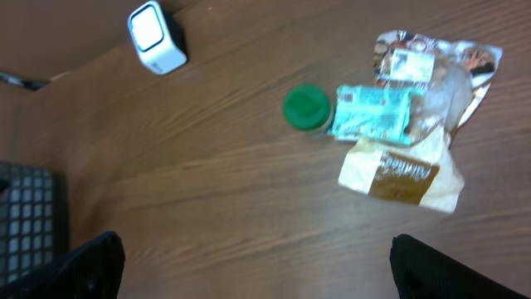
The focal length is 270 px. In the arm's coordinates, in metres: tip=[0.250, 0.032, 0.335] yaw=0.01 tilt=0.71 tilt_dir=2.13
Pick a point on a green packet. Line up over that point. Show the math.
Green packet: at (373, 108)
Where the gripper would land: (357, 206)
Error right in the image ~ 0.032 m
Error up in the image ~ 0.132 m
Image right, in the arm's axes = (cos(yaw), sin(yaw)) = (cos(0.01), sin(0.01)) = (1.000, 0.010)
Image up, in the arm's axes = (-sin(yaw), cos(yaw)) = (-0.010, 1.000)
Move = error right * image right + error up * image up = 0.032 * (1.000, 0.010) + 0.132 * (-0.010, 1.000) = (0.031, 0.132) m
Target = tip + move = (0.250, 0.032) + (0.031, 0.132) = (0.281, 0.164) m
Distance to move = sqrt(0.031**2 + 0.132**2) = 0.136 m
Lined up before the move (within 0.02 m)? 0.136 >= 0.02, so no
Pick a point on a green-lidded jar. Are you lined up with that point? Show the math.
Green-lidded jar: at (307, 109)
Where the gripper would land: (357, 206)
Error right in the image ~ -0.053 m
Error up in the image ~ 0.135 m
Image right, in the arm's axes = (cos(yaw), sin(yaw)) = (cos(0.01), sin(0.01)) = (1.000, 0.010)
Image up, in the arm's axes = (-sin(yaw), cos(yaw)) = (-0.010, 1.000)
Move = error right * image right + error up * image up = -0.053 * (1.000, 0.010) + 0.135 * (-0.010, 1.000) = (-0.054, 0.134) m
Target = tip + move = (0.250, 0.032) + (-0.054, 0.134) = (0.196, 0.166) m
Distance to move = sqrt((-0.054)**2 + 0.134**2) = 0.144 m
Lined up (within 0.02 m)? 0.144 >= 0.02, so no
